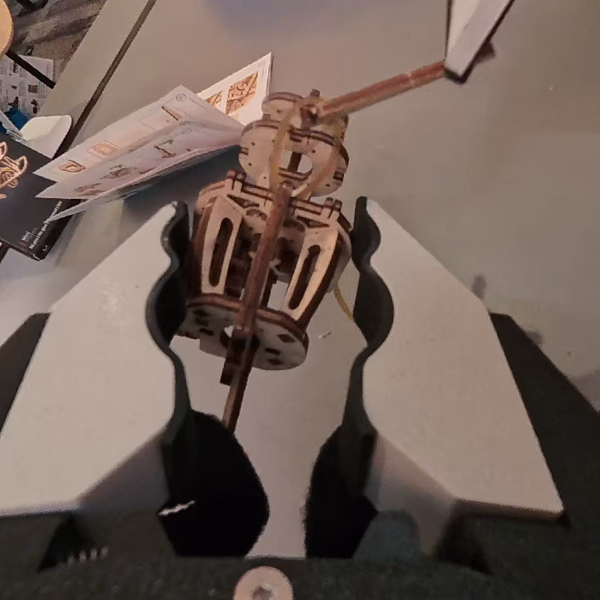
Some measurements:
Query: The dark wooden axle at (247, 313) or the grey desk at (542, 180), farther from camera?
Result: the grey desk
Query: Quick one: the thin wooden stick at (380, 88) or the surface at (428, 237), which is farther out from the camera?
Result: the surface at (428, 237)
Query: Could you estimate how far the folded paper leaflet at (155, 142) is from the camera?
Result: about 304 millimetres
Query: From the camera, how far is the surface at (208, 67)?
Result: about 451 millimetres
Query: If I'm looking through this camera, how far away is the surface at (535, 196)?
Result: about 231 millimetres
